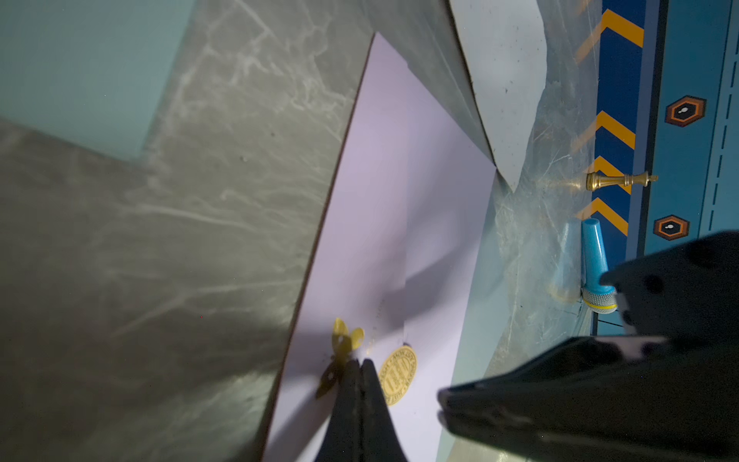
What does the arm have to do, in the gripper's frame, to bring its fingertips to the white sheet at x=509, y=79? Roughly is fine.
=> 4 inches to the right / 4 inches up / 6 inches forward
I need to center on the round gold seal at x=397, y=376. Shift left or right?
=> right
So if I just push forward from here, do I pass within 2 inches of the pale blue-grey sheet at x=476, y=288? (yes/no)
=> no
Give me the depth of the pale blue-grey sheet at x=476, y=288. Roughly is fine.
=> 7 inches
What's the distance from my viewpoint to the gold butterfly at x=343, y=339? Roughly is fine.
=> 4 inches
Where along the depth axis is the round gold seal at x=397, y=376, counting from the camera? Roughly is fine.
=> 5 inches
